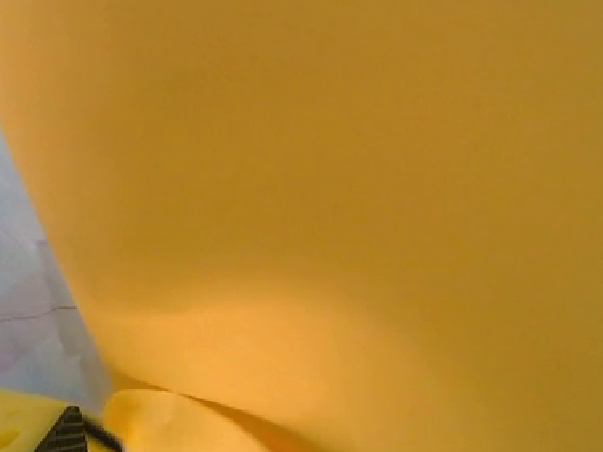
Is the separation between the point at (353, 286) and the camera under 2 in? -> No
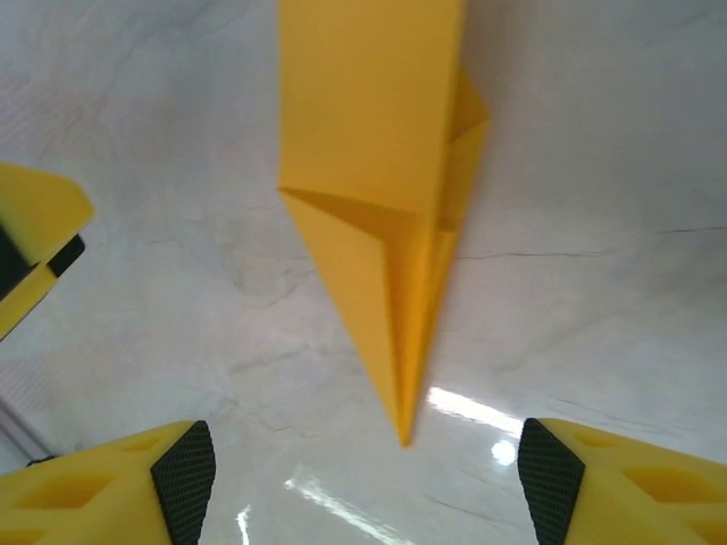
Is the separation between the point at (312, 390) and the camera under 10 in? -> Yes
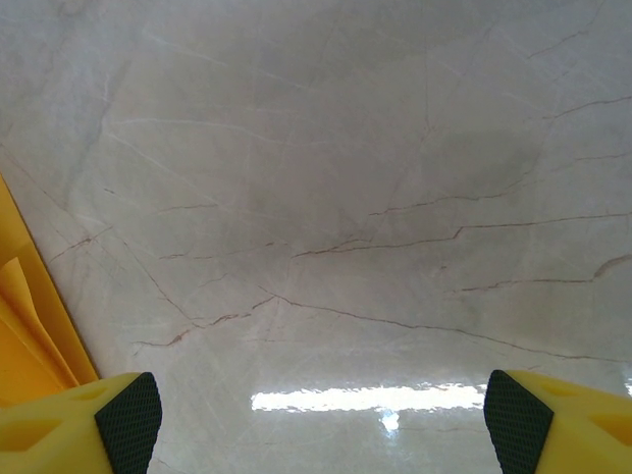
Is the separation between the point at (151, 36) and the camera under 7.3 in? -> Yes
